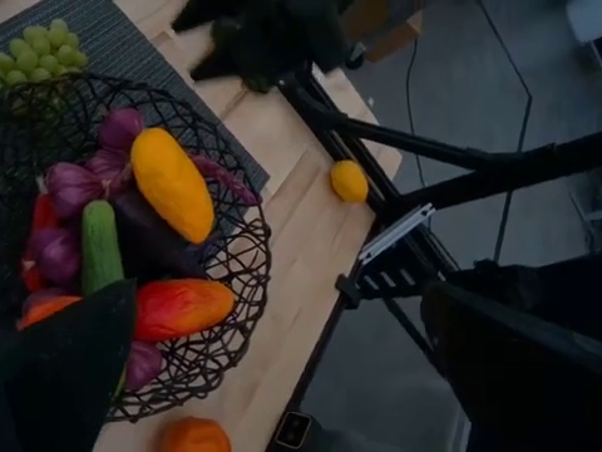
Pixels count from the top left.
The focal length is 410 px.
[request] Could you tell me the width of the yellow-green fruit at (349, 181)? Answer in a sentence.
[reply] From the image, the width of the yellow-green fruit at (349, 181) is estimated at 5.9 cm.
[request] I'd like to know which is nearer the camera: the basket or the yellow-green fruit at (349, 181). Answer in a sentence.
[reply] From the camera's viewpoint, the closer of the basket and the yellow-green fruit at (349, 181) is the basket.
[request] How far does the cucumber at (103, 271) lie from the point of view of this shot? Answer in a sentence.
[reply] The cucumber at (103, 271) sits 34.1 cm from the camera.
